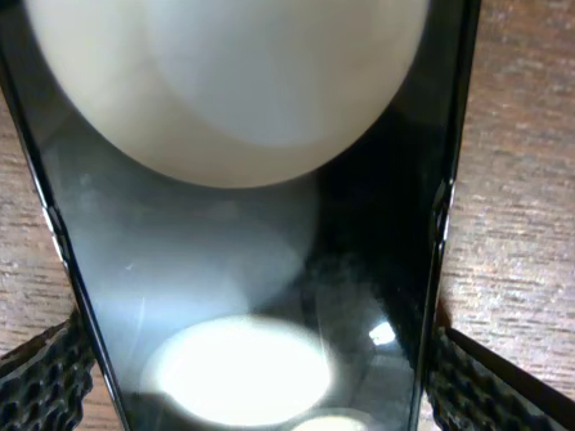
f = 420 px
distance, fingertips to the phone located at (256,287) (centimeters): 1.7
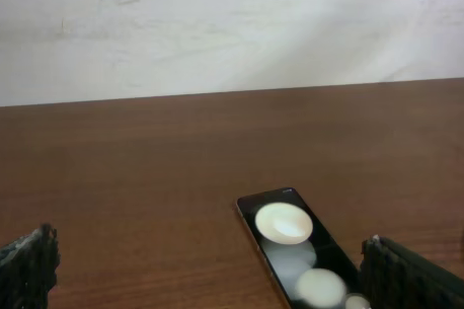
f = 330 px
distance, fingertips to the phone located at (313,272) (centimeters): 22.0
